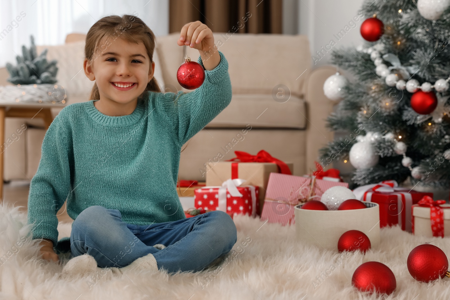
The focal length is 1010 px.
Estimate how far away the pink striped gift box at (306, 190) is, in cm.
268.6
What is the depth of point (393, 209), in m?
2.58
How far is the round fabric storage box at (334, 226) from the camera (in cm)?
230.9
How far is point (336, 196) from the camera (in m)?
2.42
